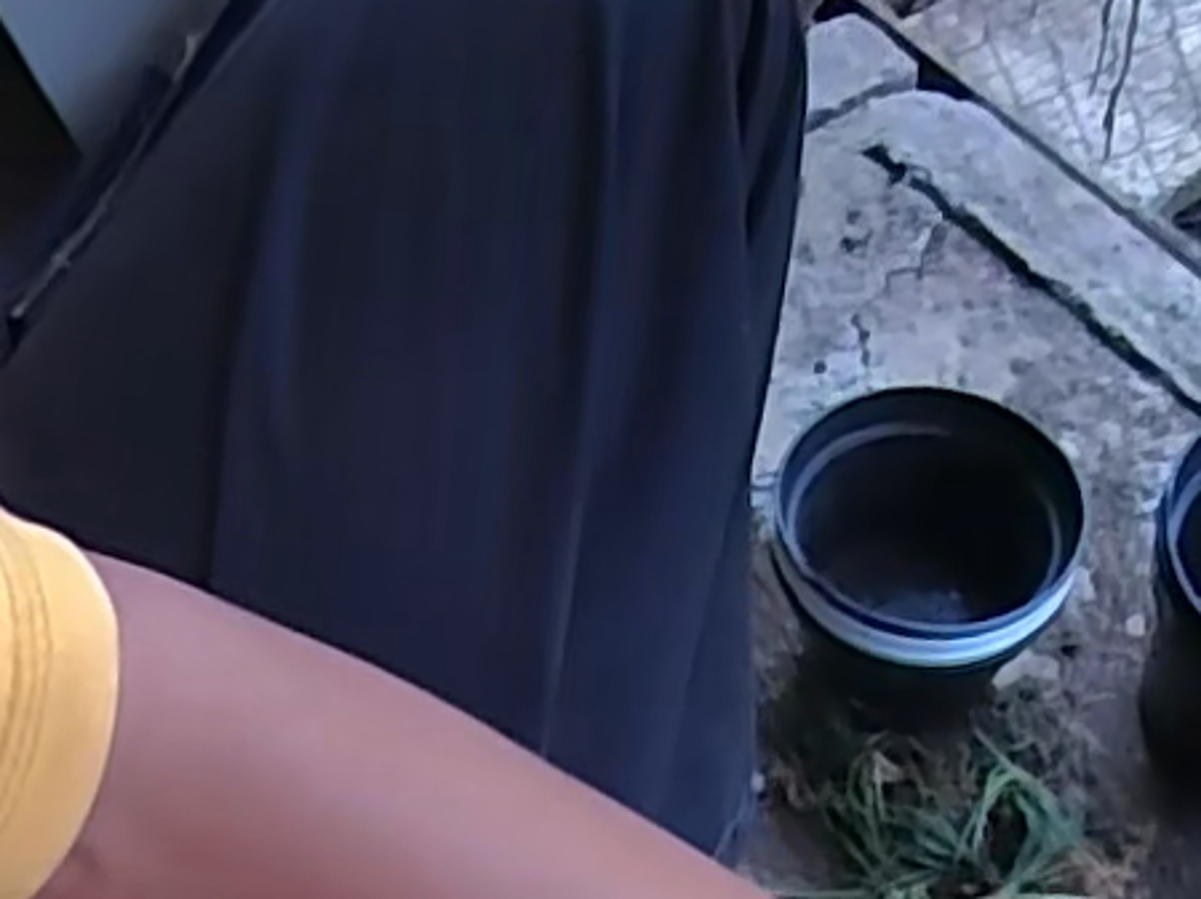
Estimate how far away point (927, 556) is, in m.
0.64
